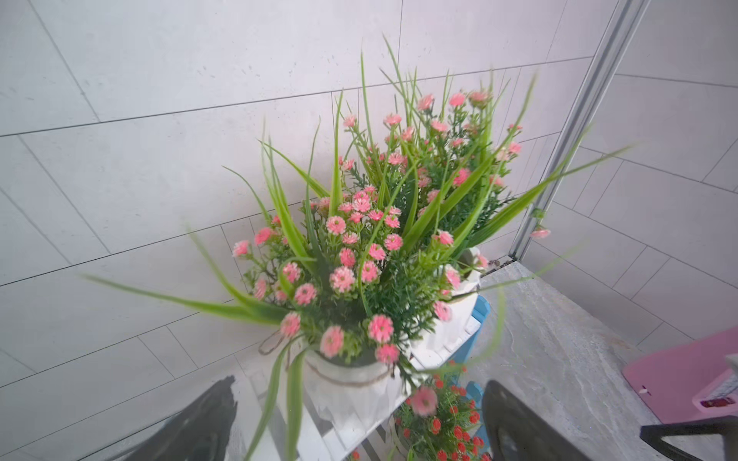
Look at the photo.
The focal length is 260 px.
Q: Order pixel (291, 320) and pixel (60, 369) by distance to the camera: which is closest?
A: Should be pixel (291, 320).
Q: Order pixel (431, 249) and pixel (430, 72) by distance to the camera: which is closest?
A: Should be pixel (431, 249).
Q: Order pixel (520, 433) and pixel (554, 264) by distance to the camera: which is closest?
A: Should be pixel (520, 433).
